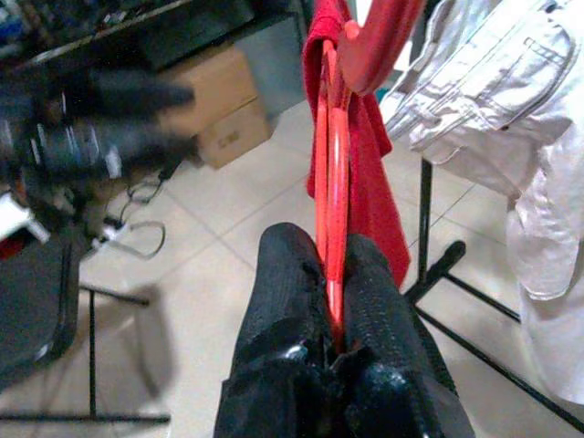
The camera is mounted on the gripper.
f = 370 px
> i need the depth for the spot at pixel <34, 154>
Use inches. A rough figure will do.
7 in
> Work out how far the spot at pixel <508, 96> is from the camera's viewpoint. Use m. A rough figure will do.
0.39 m
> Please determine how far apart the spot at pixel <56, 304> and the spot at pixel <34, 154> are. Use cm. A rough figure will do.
76 cm
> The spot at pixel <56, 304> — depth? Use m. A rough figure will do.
0.80 m
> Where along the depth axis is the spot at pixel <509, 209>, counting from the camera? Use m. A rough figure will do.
0.58 m
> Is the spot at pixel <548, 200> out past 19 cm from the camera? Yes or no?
yes
